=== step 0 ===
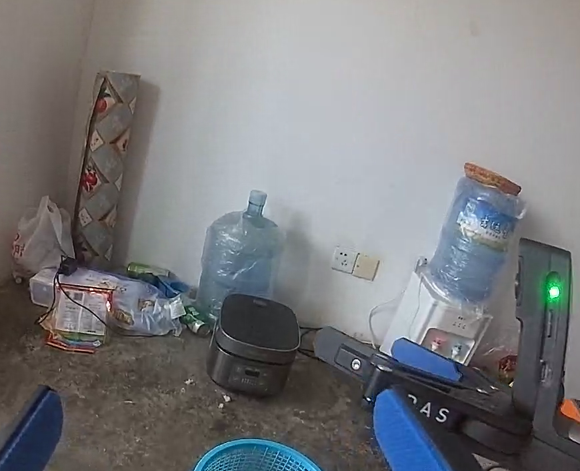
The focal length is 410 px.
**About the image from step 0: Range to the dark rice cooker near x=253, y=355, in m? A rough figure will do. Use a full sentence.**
The distance from the camera to the dark rice cooker near x=253, y=355 is 1.0 m.

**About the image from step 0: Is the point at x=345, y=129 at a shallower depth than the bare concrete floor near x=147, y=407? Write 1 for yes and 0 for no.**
0

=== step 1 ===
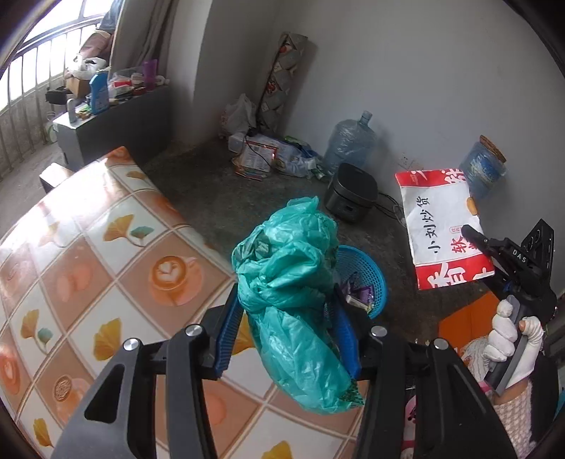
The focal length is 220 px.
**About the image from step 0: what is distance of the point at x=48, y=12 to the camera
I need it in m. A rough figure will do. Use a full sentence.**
The camera is separated from the point at x=48, y=12 by 1.0 m.

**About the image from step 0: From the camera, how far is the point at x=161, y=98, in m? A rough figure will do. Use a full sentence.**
Along the camera's viewing axis, the point at x=161, y=98 is 1.4 m out.

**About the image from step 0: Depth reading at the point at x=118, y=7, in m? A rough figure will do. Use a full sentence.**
The depth at the point at x=118, y=7 is 1.3 m.

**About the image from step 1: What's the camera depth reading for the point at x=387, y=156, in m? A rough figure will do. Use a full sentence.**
Judging by eye, the point at x=387, y=156 is 1.2 m from the camera.

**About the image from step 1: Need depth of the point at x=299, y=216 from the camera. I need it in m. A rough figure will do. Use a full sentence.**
From where the picture was taken, the point at x=299, y=216 is about 0.1 m away.

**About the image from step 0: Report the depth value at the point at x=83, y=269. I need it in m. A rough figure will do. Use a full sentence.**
Looking through the camera, the point at x=83, y=269 is about 1.3 m away.

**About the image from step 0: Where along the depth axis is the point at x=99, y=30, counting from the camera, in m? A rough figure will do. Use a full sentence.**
From where the picture was taken, the point at x=99, y=30 is about 1.3 m away.

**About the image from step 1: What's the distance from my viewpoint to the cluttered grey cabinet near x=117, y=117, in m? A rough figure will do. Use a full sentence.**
Seen from the camera, the cluttered grey cabinet near x=117, y=117 lies at a depth of 0.6 m.

